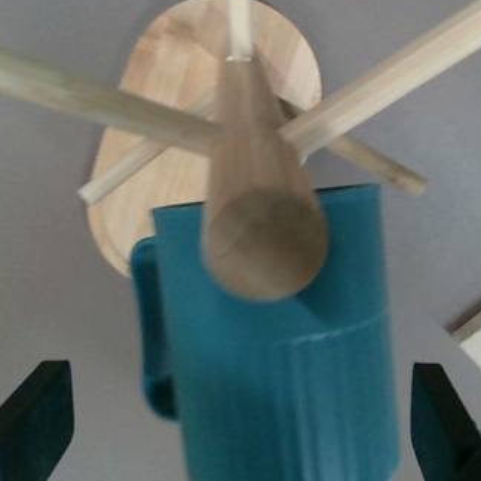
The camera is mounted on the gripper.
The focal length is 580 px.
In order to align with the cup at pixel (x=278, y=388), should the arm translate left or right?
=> right
